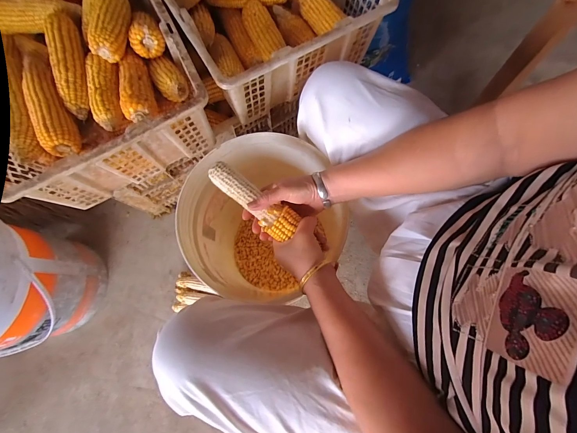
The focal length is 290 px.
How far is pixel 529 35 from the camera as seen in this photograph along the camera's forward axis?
1.844ft

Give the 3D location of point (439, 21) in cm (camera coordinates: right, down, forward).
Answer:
(57.2, -73.8, 108.2)

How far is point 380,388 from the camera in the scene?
11.47 inches

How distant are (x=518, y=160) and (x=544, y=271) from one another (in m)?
0.158

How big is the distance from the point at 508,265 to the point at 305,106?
1.138 ft

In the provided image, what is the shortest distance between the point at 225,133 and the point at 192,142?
13.4 cm

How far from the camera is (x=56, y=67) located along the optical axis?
1.547 feet

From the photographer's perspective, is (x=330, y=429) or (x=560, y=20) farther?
(x=560, y=20)

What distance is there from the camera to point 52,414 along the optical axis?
768mm

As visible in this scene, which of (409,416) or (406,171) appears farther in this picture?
(406,171)

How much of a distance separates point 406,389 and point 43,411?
3.212 feet

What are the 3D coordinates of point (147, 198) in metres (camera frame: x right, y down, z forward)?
(-0.362, -0.046, 0.732)

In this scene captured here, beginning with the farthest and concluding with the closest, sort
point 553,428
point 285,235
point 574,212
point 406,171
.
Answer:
point 285,235
point 406,171
point 574,212
point 553,428

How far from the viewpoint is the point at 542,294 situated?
0.184 meters

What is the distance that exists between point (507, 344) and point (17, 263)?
74.9cm

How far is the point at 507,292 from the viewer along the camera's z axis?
0.210 meters

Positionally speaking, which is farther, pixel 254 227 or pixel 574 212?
pixel 254 227

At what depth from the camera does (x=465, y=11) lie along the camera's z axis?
1.091 m

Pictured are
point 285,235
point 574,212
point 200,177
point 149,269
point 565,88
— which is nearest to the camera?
point 574,212

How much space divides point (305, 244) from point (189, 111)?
0.271m

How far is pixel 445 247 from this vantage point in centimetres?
31.2

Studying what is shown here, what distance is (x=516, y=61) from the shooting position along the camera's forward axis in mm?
600

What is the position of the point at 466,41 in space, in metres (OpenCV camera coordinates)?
(0.654, -0.643, 1.052)
